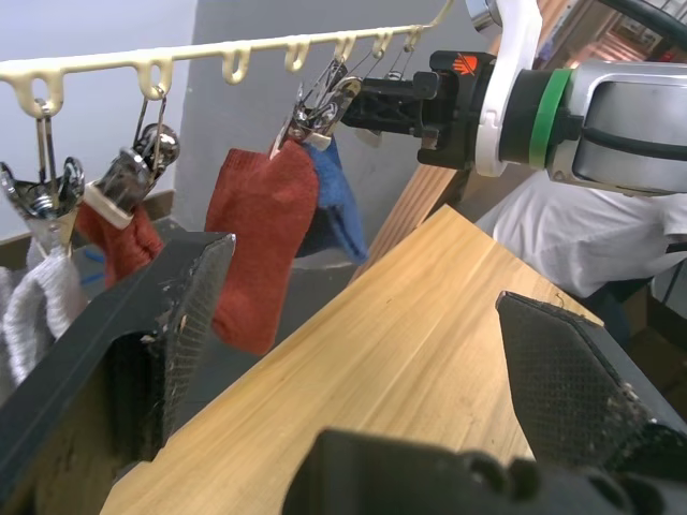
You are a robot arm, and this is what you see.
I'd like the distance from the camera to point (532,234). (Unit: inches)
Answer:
37.2 in.
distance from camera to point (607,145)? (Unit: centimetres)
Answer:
20.2 cm.
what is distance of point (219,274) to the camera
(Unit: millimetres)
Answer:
94 mm.
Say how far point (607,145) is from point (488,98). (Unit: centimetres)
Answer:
6.2 cm.
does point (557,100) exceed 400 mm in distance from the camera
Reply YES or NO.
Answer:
NO.
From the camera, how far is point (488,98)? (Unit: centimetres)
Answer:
22.1 cm.
